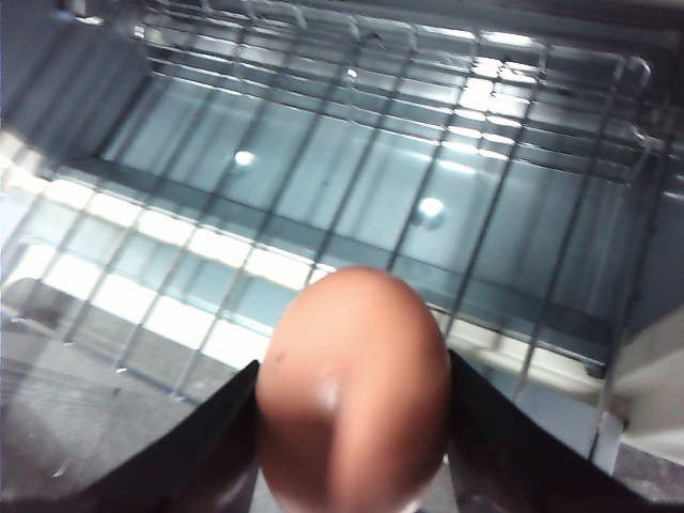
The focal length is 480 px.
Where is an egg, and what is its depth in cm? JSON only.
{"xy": [353, 382], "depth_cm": 8.9}
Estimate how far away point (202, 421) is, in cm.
8.8
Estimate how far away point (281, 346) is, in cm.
9.9
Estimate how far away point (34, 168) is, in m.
0.224
